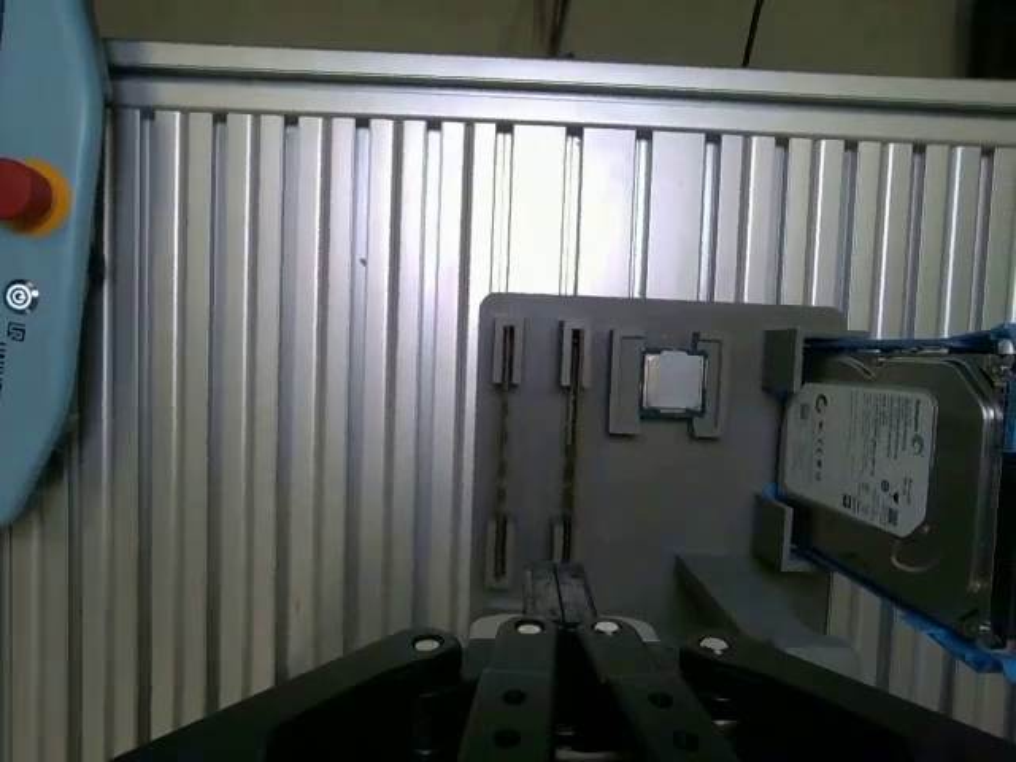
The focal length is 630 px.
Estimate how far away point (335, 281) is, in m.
0.35
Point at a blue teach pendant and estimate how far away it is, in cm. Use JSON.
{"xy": [35, 269], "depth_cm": 30.9}
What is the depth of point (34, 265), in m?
0.31
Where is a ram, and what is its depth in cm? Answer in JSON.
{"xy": [502, 454], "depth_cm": 34.9}
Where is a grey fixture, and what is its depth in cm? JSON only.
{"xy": [635, 475], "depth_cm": 35.2}
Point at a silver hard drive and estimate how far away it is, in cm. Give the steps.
Position in the image: (889, 461)
Edge pixels: (896, 353), (896, 600)
Apparent size = 600 - 353 = 247 px
Physical size ≈ 10.0 cm
Distance = focal length × physical size / apparent size = 630 × 10.0 / 247 = 25.5 cm
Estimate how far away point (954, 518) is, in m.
0.22
